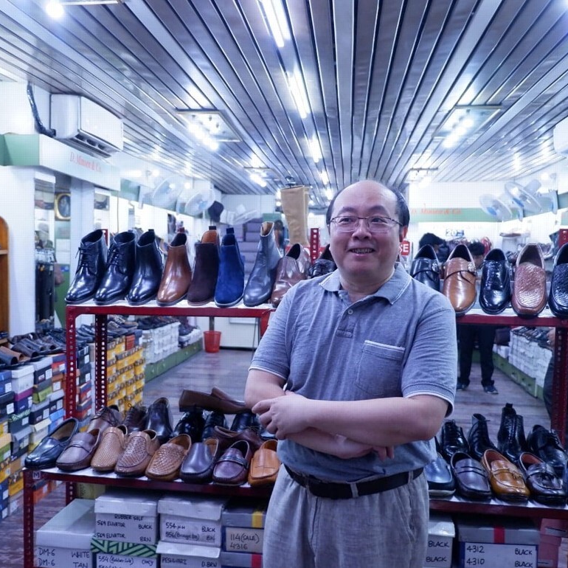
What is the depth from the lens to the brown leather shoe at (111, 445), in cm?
233.4
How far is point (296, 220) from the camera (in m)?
3.715
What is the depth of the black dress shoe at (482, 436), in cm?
255.5
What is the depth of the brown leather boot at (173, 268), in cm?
256.1
